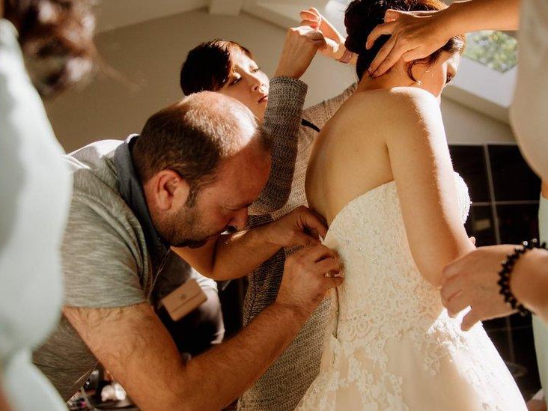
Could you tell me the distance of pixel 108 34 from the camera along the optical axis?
4.97 metres

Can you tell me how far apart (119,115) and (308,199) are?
398cm

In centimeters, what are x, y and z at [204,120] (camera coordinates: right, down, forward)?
(-15, -18, 127)

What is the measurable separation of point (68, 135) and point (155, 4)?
132cm

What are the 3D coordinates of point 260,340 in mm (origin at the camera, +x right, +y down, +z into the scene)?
(-28, 277, 1213)

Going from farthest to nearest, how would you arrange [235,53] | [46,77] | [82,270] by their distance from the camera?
[235,53], [82,270], [46,77]

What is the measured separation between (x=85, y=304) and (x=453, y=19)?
89cm

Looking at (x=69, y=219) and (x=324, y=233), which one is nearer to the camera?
(x=69, y=219)

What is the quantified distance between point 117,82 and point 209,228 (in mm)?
4033

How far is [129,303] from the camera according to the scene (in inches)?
42.2

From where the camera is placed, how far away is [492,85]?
5.98 m

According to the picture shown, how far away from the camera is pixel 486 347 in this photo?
1131mm

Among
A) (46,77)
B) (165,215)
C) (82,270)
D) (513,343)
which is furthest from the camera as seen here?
(513,343)

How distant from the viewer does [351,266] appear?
124 centimetres

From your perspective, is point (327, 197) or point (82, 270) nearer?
point (82, 270)

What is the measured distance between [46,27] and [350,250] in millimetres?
773

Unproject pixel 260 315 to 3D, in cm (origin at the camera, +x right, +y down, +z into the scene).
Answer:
(-3, 23, 126)

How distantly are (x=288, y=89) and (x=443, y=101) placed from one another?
16.2ft

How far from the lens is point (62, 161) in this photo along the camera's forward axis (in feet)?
1.76

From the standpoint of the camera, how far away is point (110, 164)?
1316 millimetres

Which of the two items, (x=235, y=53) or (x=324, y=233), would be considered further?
(x=235, y=53)

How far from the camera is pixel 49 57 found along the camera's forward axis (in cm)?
68

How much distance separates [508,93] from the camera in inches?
240
